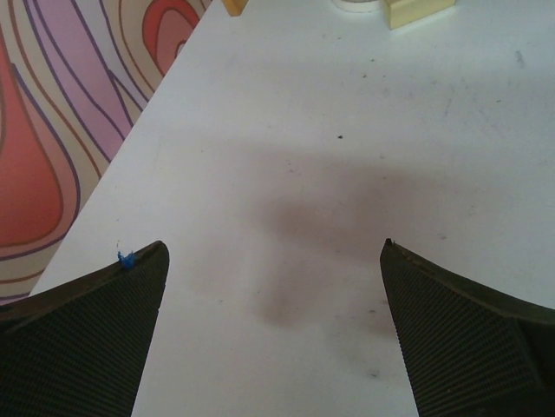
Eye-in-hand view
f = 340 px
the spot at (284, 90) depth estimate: 28.2 centimeters.
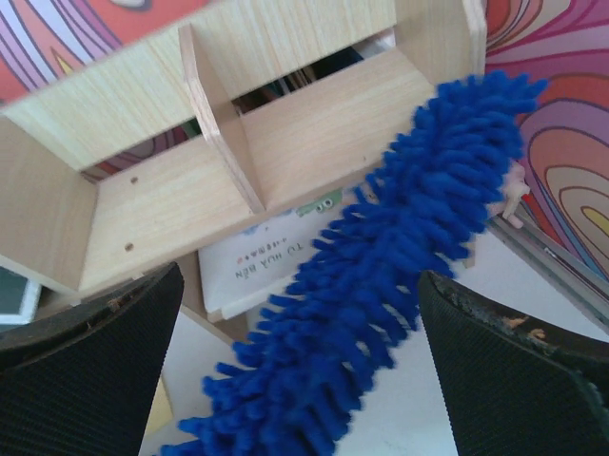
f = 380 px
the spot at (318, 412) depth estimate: 17.4 centimeters.
